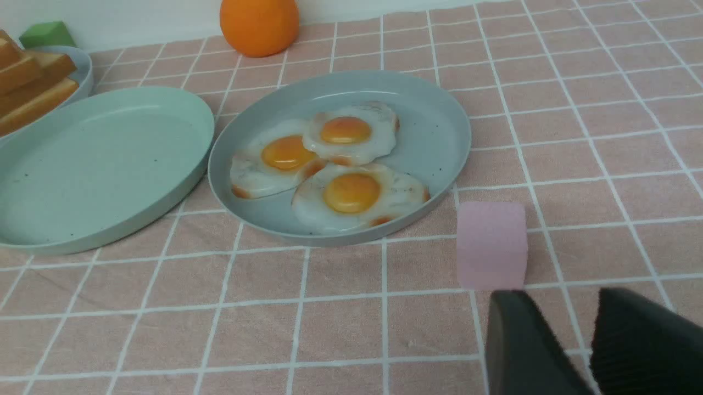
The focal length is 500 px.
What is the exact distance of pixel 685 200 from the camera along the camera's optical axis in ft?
0.96

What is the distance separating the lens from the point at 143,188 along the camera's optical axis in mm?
368

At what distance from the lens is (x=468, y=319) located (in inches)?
10.12

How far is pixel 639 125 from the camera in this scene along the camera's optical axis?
0.34m

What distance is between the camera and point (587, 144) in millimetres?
339

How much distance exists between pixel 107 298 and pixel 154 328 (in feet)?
0.15

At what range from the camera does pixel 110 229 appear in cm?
31.8

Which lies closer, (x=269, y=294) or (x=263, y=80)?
(x=269, y=294)

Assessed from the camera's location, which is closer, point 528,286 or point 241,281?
point 528,286

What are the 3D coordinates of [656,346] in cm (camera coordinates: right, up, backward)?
(5.0, -2.4, -8.4)

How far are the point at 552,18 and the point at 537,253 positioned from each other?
29.0 cm

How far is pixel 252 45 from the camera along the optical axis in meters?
0.48

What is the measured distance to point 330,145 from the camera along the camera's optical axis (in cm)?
35.0

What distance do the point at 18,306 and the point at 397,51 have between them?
0.36 m

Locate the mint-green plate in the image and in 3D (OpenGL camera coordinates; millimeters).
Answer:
[99, 165], at (-208, 33, -398)

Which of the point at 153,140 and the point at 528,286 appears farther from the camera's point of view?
the point at 153,140

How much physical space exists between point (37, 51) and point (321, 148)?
370 mm

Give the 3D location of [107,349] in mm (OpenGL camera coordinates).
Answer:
(-140, -79, -276)
